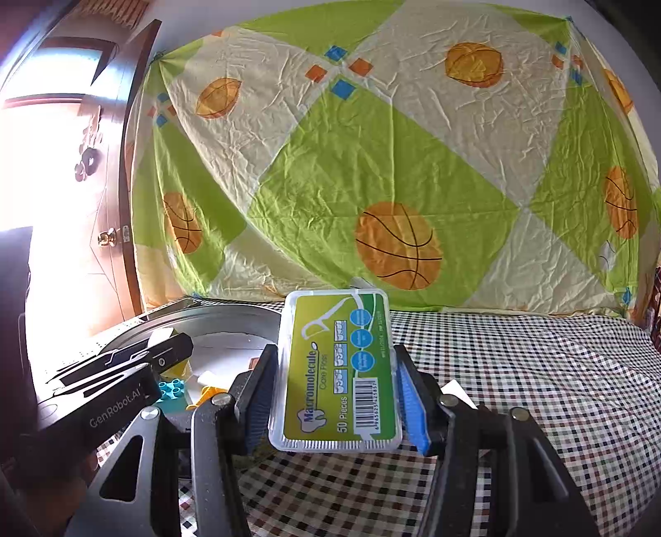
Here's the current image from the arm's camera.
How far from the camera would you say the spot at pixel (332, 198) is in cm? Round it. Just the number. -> 43
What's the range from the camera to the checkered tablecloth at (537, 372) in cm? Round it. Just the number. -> 24
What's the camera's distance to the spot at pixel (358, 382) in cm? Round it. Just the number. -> 9
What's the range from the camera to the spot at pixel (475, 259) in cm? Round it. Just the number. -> 40
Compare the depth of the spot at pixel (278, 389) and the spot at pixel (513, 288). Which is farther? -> spot at pixel (513, 288)
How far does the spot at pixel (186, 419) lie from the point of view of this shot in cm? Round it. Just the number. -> 7
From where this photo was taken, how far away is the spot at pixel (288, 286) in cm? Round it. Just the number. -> 54
